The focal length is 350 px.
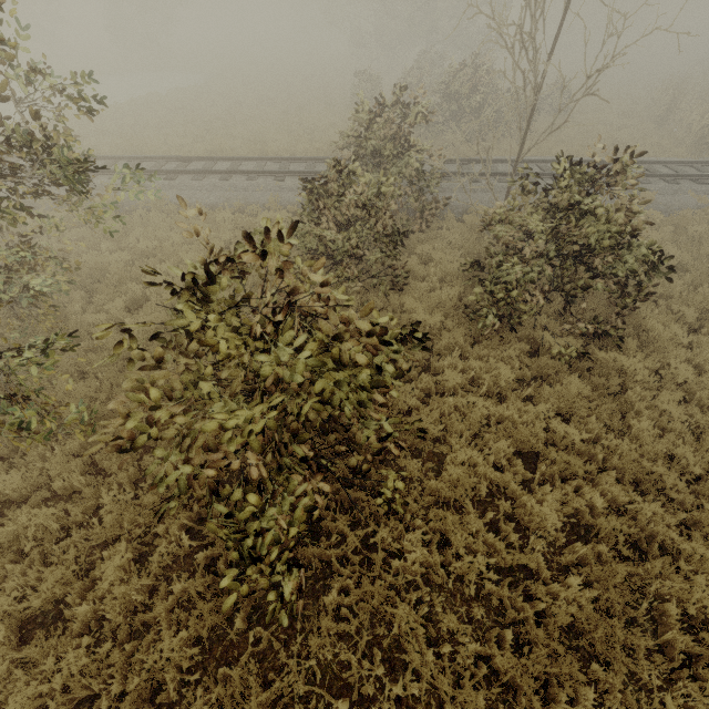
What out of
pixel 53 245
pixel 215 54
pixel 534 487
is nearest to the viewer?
pixel 534 487

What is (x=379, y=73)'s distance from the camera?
71.9 feet

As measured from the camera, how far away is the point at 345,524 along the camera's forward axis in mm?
5039

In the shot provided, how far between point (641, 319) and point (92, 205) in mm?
10203

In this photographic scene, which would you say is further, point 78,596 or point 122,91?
point 122,91

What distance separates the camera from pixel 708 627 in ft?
13.8

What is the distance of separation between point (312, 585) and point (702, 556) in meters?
5.31

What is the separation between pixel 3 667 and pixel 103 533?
1.41 meters

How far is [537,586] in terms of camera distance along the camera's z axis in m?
4.53

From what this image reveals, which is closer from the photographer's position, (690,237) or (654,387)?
(654,387)

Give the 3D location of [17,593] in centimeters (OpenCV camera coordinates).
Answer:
(-389, 275, 409)

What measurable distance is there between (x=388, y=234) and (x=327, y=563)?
5.90m

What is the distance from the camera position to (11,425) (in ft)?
11.9

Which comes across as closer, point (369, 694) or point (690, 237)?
point (369, 694)

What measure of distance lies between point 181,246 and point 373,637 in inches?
407

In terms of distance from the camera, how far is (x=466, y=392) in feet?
22.2

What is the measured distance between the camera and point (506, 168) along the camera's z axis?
1395 centimetres

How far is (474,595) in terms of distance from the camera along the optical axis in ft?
14.8

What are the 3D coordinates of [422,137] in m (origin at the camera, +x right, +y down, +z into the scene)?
(3.35, -10.64, 17.42)

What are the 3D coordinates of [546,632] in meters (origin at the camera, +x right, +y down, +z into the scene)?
(2.17, 3.13, 4.00)

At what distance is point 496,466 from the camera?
18.9ft

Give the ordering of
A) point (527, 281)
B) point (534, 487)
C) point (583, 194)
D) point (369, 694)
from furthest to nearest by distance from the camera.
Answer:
point (527, 281)
point (583, 194)
point (534, 487)
point (369, 694)
